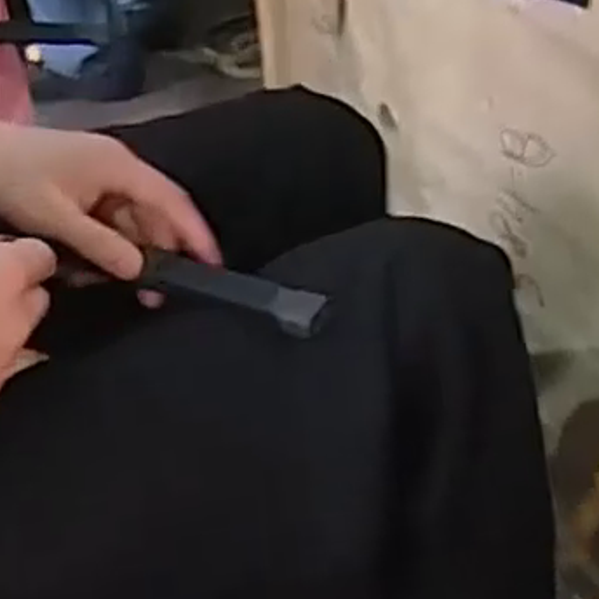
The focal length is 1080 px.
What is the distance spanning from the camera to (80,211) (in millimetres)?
533

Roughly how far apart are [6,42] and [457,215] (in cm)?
44.7

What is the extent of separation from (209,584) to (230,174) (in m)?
0.262

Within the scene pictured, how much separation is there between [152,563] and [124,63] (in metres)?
1.216

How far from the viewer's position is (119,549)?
490mm

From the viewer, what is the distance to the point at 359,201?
2.309 ft

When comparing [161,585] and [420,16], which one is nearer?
[161,585]

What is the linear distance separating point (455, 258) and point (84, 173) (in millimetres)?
189

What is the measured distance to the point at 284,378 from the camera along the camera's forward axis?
500 millimetres

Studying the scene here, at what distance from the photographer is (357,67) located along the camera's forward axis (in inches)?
39.49

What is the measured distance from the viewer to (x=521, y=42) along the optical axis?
74.5 cm

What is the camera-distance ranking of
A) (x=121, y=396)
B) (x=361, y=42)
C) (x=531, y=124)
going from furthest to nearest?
1. (x=361, y=42)
2. (x=531, y=124)
3. (x=121, y=396)

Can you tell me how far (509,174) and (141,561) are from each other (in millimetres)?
462

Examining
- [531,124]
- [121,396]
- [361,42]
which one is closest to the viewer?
[121,396]

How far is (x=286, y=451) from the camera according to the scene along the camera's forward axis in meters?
0.503

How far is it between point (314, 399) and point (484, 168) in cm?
41.1

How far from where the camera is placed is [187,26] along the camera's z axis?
1.909 m

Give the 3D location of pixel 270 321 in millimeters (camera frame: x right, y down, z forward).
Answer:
(-13, 10, 496)

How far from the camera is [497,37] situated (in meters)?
0.767

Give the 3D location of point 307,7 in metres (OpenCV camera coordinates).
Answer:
(0.007, -0.287, 1.062)

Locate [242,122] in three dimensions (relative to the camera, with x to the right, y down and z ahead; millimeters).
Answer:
(-35, -108, 656)

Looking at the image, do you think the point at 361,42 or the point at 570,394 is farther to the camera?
the point at 361,42

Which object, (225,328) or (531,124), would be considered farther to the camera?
(531,124)
